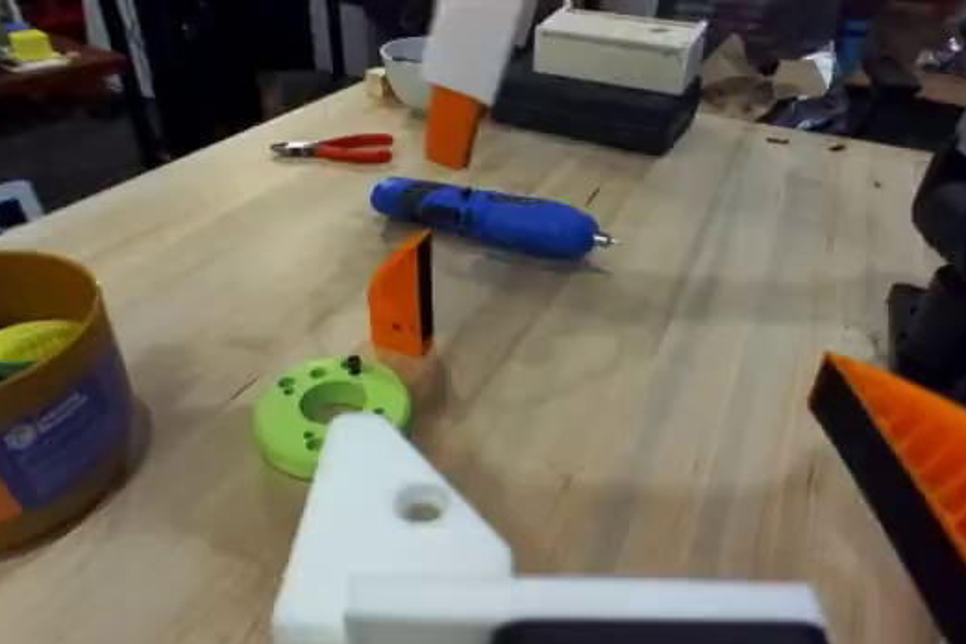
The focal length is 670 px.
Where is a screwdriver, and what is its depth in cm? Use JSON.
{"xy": [482, 219], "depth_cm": 56.6}
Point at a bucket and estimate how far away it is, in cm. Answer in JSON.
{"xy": [12, 400], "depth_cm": 27.9}
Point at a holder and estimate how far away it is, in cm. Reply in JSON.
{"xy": [289, 433], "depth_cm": 36.6}
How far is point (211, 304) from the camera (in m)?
0.498
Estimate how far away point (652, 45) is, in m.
0.755
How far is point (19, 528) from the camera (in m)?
0.312
